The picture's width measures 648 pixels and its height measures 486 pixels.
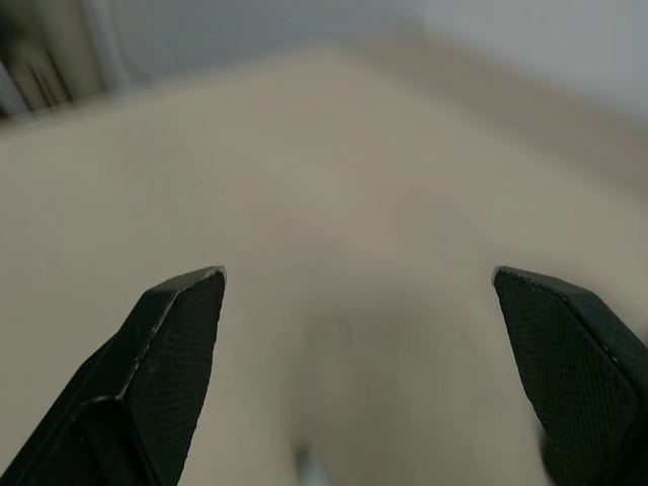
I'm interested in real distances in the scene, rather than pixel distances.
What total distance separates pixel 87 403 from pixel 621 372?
77mm

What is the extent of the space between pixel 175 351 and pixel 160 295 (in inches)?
0.44

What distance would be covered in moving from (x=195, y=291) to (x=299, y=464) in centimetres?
10.7

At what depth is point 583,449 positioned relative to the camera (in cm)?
6.6

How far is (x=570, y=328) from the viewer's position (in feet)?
0.231

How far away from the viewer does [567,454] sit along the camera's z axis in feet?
0.231

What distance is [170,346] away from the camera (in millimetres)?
68

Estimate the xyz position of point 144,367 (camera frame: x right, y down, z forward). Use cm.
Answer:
(-2.8, 1.8, 6.1)

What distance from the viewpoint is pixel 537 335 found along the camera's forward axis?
0.082 meters

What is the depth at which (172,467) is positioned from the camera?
6.8cm

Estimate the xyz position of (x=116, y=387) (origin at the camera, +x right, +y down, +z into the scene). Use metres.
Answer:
(-0.030, 0.020, 0.057)

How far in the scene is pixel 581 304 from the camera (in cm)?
7.2

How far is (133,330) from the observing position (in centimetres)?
6.6

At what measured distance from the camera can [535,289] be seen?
83 mm

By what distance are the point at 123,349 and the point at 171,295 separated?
1.4cm

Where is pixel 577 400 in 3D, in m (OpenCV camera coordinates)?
(0.043, 0.027, 0.068)
